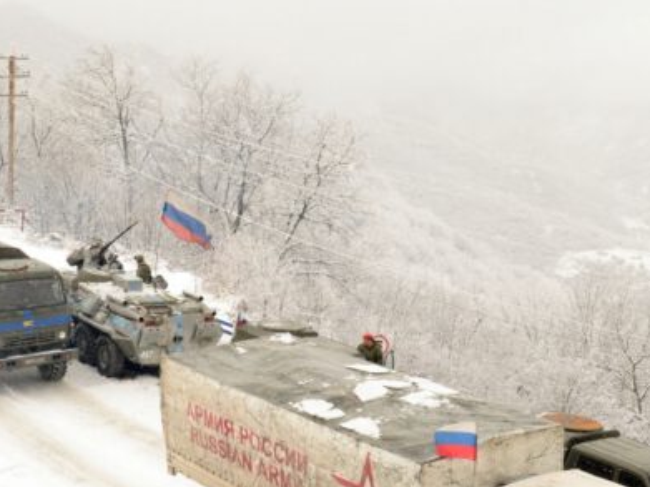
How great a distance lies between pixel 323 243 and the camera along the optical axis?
151 ft

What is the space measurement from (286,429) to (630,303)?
37208 mm

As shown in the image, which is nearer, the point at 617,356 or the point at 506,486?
the point at 506,486

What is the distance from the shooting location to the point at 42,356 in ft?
60.9

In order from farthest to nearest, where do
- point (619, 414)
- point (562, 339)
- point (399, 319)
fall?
point (399, 319)
point (562, 339)
point (619, 414)

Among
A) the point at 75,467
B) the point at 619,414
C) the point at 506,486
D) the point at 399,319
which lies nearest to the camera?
the point at 506,486

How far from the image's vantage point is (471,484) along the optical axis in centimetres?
904

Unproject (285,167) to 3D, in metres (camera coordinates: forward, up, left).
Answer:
(47.28, 4.04, 2.11)

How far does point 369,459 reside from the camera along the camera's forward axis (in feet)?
30.3

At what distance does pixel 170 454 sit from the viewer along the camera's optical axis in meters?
12.5

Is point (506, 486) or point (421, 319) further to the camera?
point (421, 319)

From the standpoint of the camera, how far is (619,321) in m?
42.3

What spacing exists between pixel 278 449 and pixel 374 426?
137 cm

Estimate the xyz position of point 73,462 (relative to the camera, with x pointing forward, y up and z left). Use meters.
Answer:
(15.43, -3.76, 4.31)

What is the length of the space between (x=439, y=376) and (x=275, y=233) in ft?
36.1

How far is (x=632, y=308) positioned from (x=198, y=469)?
36175 mm

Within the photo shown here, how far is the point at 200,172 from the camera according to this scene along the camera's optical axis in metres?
51.1

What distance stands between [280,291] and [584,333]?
50.9 ft

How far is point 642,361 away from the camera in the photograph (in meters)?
39.4

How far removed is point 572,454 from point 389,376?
9.40ft

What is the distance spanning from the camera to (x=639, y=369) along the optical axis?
39.6 metres

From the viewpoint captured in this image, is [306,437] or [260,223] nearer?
[306,437]

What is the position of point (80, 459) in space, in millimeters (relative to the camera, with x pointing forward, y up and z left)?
(15582, -3743, 4234)
